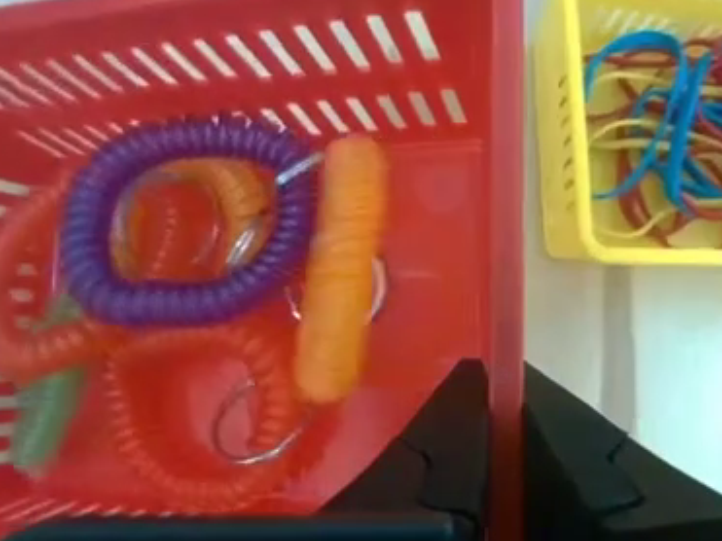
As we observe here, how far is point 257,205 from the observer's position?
0.161 metres

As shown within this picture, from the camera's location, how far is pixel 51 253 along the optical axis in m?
0.177

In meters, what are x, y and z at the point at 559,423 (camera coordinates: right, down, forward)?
(0.025, 0.019, 0.076)

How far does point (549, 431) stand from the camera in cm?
7.4

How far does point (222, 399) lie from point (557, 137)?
0.130 metres

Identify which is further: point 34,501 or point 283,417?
point 34,501

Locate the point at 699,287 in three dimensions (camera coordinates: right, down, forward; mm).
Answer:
(135, 7, 237)

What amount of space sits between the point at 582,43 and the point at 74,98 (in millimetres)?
183

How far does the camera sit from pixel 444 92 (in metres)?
0.143

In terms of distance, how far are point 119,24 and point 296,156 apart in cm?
4.4

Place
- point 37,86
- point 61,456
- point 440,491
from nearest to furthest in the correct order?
1. point 440,491
2. point 37,86
3. point 61,456

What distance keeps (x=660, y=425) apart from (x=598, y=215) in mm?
83

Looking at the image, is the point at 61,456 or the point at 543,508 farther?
the point at 61,456

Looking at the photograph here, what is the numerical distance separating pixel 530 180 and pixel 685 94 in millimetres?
66

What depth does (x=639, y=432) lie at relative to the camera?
22.4 centimetres

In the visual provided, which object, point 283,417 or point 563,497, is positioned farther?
point 283,417

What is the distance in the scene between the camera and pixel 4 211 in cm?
18.9

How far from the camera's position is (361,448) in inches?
6.16

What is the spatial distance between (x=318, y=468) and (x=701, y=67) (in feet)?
0.652

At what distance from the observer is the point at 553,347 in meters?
0.226

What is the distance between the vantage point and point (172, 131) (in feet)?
0.516

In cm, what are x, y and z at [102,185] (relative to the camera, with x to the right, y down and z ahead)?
(-6.0, -2.0, 15.7)

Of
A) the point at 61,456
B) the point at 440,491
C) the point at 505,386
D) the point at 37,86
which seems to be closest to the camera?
the point at 440,491
